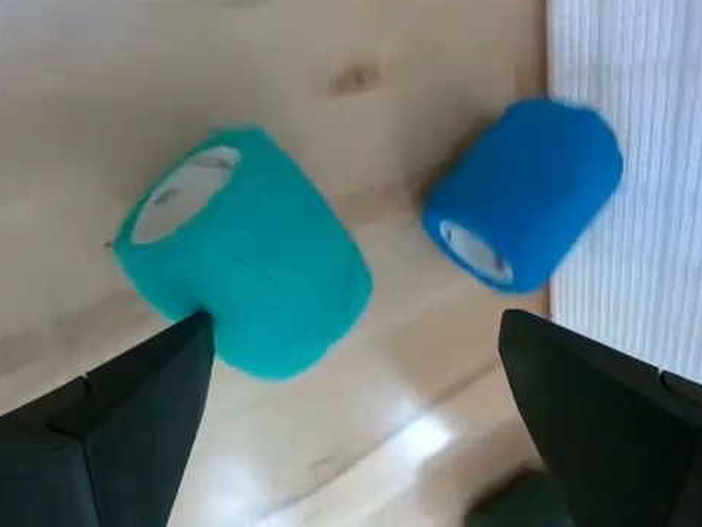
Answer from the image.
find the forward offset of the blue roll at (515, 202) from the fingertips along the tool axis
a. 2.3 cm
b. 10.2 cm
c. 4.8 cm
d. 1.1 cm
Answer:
c
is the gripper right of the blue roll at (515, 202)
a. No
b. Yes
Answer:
a
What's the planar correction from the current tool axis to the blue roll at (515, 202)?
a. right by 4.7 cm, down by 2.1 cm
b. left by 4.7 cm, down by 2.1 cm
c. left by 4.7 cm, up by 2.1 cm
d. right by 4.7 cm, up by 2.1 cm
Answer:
d
